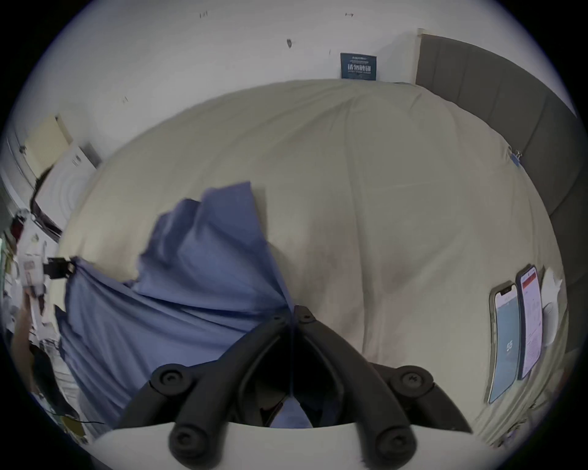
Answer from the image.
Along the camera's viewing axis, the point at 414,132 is 225 millimeters out.
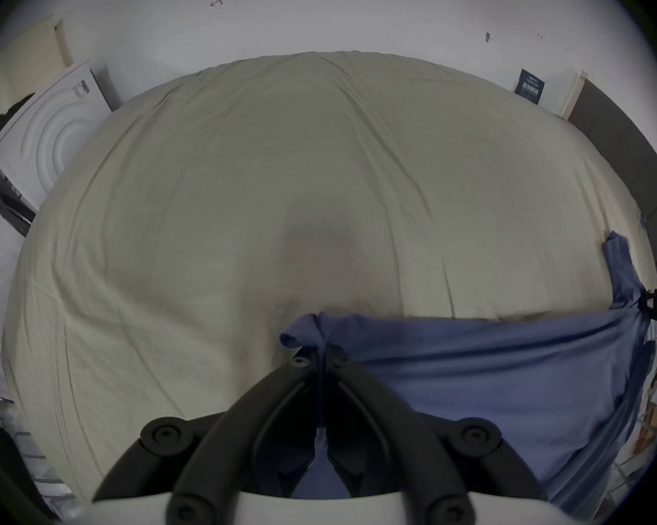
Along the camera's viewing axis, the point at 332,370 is 83 millimeters out.
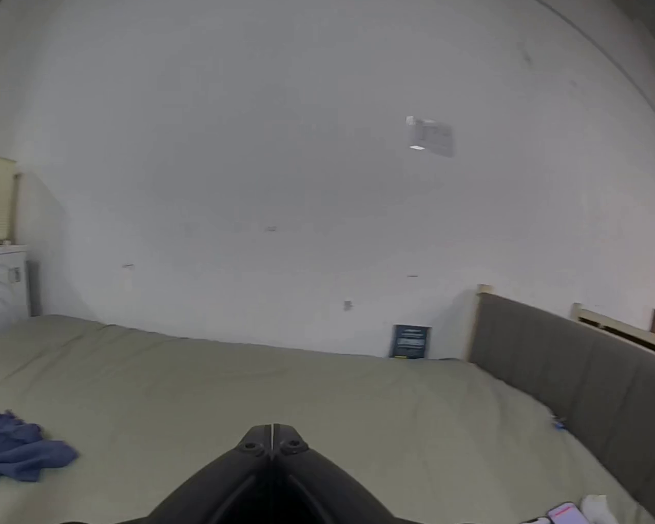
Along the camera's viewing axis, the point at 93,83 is 1018 millimeters out.
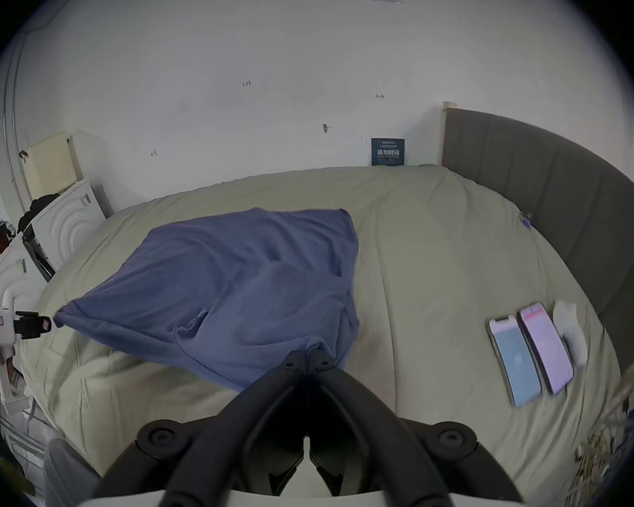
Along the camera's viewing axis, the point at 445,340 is 237 millimeters out.
